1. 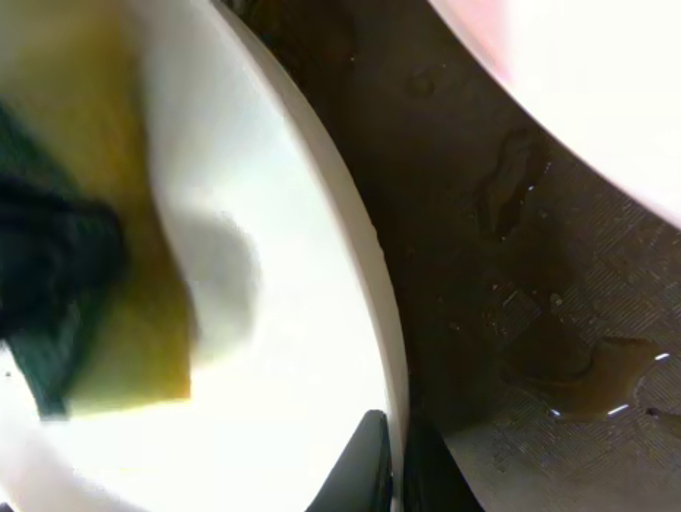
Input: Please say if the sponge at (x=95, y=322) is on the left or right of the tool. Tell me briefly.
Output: I'd say left.
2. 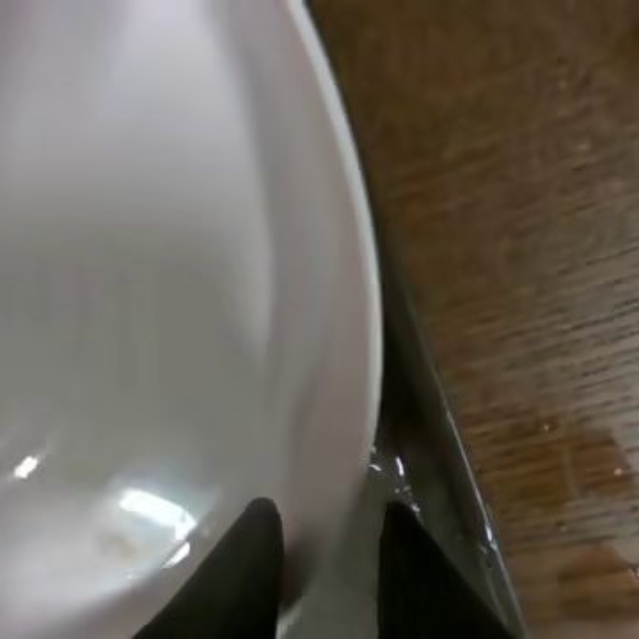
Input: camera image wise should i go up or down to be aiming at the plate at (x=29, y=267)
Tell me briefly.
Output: Move the hand up.
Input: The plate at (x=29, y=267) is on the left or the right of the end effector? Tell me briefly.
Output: Hmm, left.
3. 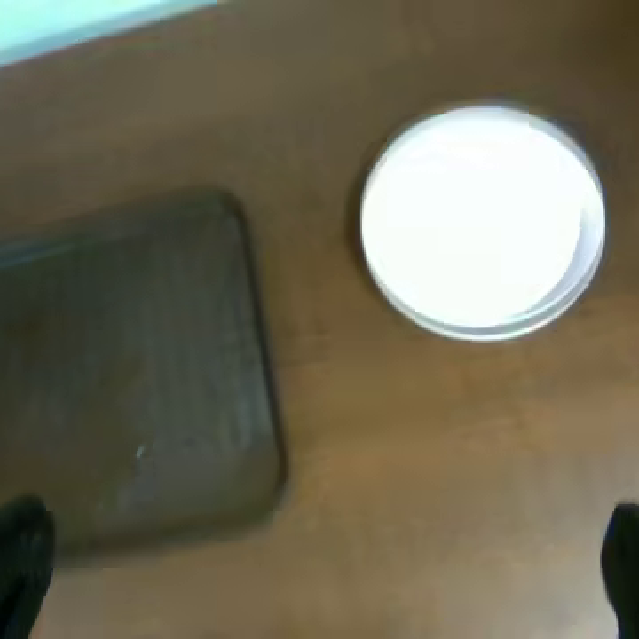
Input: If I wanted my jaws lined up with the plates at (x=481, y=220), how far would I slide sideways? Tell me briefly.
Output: Close to 5.0 inches to the right.
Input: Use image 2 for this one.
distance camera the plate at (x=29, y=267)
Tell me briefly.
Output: It's 4.4 inches away.
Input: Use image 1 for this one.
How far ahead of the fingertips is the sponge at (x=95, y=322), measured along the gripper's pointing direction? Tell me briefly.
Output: 1.1 inches from the fingertips.
